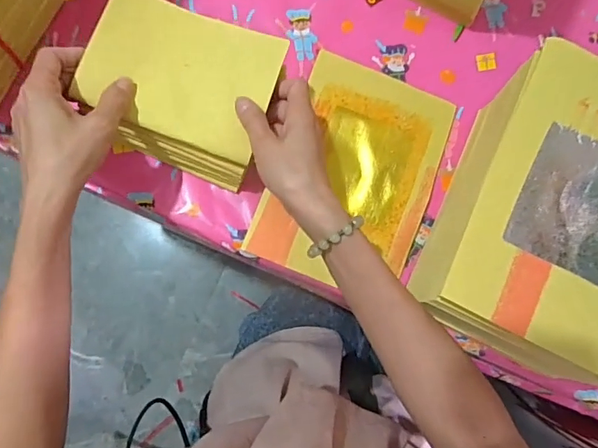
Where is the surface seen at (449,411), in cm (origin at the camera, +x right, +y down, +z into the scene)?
(11.4, 14.2, 34.6)

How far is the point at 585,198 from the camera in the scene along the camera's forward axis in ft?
1.177

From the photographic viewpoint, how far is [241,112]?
0.392 metres

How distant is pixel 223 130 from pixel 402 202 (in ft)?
0.636

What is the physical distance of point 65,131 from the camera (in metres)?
0.334

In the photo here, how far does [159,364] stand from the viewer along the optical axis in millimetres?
1147

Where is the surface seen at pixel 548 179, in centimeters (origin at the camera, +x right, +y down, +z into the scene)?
(19.5, -3.5, 35.8)

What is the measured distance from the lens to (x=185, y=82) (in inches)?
15.72

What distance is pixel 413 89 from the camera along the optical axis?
489mm

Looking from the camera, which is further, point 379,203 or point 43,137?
point 379,203

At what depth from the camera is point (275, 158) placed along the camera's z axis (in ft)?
1.162

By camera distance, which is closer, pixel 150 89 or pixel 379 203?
pixel 150 89

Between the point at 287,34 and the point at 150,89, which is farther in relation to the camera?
the point at 287,34

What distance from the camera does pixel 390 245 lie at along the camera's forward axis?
1.506 ft

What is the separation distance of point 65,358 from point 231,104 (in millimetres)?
249

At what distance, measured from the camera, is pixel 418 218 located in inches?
18.28

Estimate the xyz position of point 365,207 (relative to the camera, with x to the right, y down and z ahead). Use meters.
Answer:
(0.067, -0.017, 0.461)

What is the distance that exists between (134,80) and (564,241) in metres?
0.373

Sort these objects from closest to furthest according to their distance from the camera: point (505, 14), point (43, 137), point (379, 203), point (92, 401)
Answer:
point (43, 137), point (379, 203), point (505, 14), point (92, 401)

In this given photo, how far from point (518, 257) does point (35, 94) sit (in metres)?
0.381

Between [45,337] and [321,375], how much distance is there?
0.937 ft

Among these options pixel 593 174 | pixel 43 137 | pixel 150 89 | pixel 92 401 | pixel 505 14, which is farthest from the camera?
pixel 92 401

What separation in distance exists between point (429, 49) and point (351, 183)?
0.180 metres
